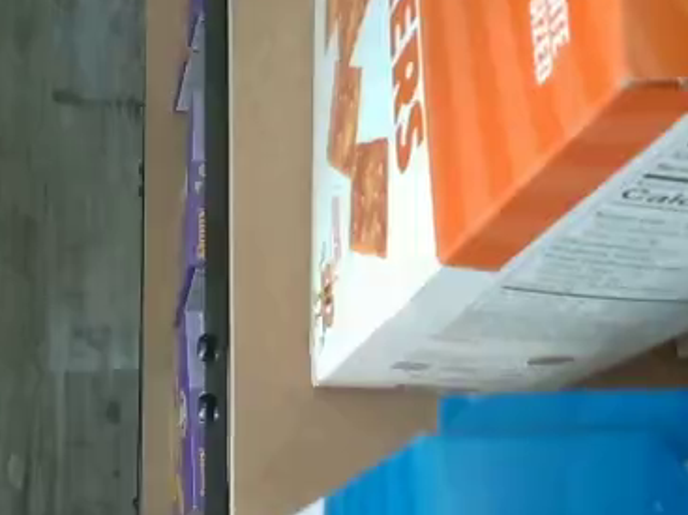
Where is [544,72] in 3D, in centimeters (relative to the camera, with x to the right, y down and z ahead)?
(2.8, -2.6, 16.0)

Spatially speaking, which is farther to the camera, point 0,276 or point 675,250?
point 0,276

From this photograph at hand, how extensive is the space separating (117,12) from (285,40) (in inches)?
32.24

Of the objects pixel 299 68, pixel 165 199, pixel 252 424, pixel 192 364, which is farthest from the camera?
pixel 165 199

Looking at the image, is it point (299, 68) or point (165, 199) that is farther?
point (165, 199)

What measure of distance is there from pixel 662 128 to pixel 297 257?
204 millimetres

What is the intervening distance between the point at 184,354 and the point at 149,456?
0.612 ft

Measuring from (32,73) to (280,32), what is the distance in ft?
2.603

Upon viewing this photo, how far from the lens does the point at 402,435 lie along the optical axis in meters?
0.331

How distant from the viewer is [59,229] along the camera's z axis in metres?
1.059

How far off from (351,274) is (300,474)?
72 millimetres

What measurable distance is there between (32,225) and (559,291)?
0.899 meters

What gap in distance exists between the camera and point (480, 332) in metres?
0.255

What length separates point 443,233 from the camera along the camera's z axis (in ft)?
0.675

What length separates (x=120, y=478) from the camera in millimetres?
1005

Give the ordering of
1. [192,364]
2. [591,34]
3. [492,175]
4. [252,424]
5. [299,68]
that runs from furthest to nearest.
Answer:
[192,364], [299,68], [252,424], [492,175], [591,34]

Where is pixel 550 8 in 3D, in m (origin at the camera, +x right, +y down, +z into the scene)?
(0.029, -0.035, 0.159)

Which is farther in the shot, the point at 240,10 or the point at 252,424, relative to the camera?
the point at 240,10

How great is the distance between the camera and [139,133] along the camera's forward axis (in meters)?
1.103

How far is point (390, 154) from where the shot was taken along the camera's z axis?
0.804ft

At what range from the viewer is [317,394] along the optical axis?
330mm

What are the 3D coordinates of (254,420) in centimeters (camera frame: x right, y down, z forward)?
(-2.6, 4.7, 32.5)

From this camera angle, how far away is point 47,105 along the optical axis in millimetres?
1093
